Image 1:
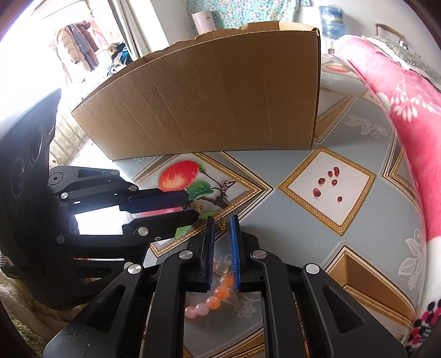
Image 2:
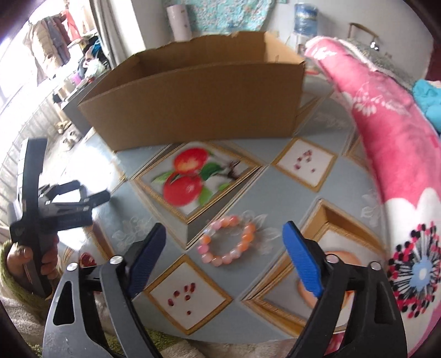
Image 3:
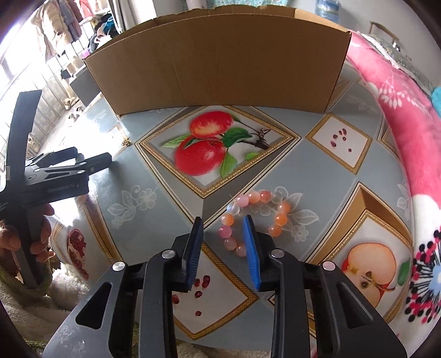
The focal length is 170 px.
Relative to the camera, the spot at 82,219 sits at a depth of 140 mm.
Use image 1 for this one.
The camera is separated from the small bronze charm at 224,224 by 164 mm.
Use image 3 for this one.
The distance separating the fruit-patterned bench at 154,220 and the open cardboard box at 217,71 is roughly 160 mm.
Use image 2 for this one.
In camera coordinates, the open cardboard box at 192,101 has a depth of 154 mm.
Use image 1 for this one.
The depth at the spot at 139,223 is 98 mm.
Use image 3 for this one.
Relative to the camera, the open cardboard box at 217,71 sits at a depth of 156 mm.
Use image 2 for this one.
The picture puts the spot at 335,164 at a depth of 174 mm.
